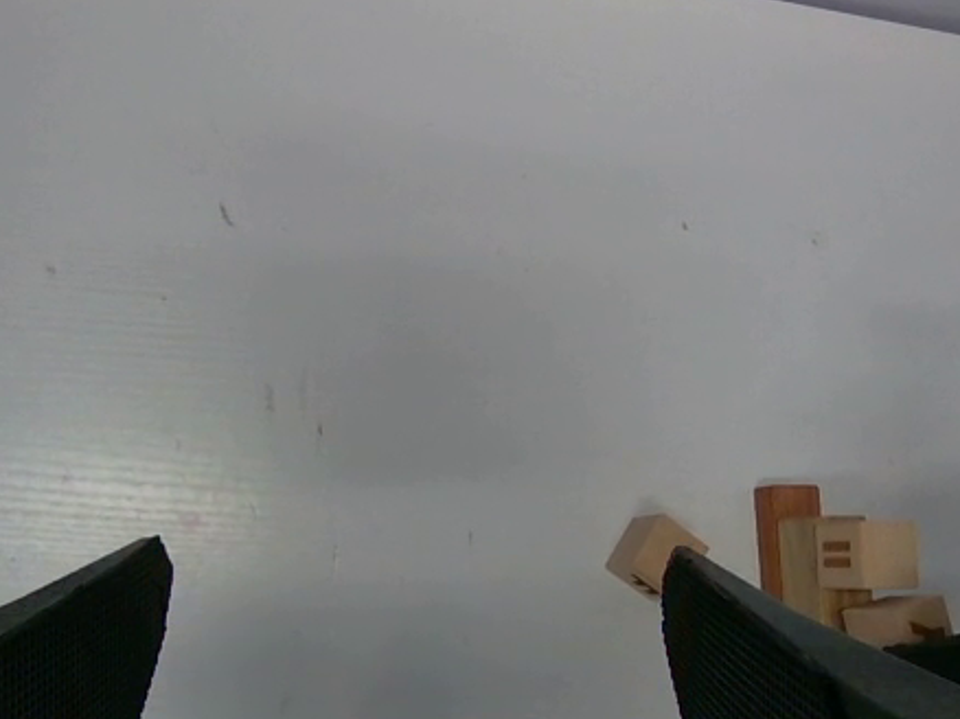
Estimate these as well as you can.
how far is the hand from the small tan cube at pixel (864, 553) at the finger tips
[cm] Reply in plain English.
The gap is 29.5 cm.
